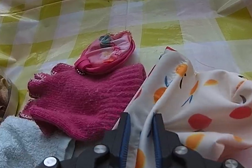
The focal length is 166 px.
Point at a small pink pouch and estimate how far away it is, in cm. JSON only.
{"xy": [105, 58], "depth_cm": 17.6}
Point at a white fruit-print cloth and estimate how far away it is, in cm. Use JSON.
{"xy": [207, 101], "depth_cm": 10.8}
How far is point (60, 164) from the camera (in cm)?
6.7
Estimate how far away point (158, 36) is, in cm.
21.9
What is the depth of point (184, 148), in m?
0.077
